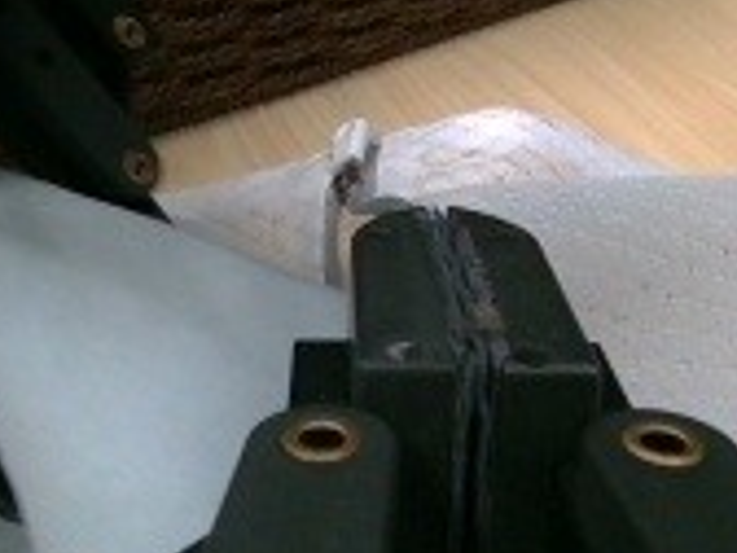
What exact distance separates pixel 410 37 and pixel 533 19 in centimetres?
5.3

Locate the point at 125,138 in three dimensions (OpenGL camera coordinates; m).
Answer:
(-0.039, 0.022, -0.149)

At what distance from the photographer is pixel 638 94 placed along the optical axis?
1.062 feet

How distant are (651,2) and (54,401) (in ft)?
1.037

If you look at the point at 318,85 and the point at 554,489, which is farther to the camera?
the point at 318,85

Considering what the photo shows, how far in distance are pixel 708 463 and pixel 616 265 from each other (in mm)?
189

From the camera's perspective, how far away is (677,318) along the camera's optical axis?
248mm

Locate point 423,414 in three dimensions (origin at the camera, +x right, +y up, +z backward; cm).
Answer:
(0.4, -1.1, -7.7)

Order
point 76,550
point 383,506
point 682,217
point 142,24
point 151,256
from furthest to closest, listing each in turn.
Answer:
point 682,217
point 142,24
point 151,256
point 76,550
point 383,506

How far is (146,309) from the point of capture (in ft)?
0.385

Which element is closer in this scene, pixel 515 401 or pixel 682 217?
pixel 515 401

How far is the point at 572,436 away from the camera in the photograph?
7.7cm

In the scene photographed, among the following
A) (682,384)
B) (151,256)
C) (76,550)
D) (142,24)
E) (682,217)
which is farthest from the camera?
(682,217)

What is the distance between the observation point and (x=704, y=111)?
316 mm

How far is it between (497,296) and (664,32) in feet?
0.957

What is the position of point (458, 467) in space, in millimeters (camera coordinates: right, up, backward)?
(7, -16, -80)

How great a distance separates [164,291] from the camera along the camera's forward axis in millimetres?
123

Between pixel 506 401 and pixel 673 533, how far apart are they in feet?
0.059

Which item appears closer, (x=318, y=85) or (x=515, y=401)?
(x=515, y=401)

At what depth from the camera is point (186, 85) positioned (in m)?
0.303

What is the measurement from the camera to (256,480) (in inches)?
2.59

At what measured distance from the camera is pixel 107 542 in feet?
0.313
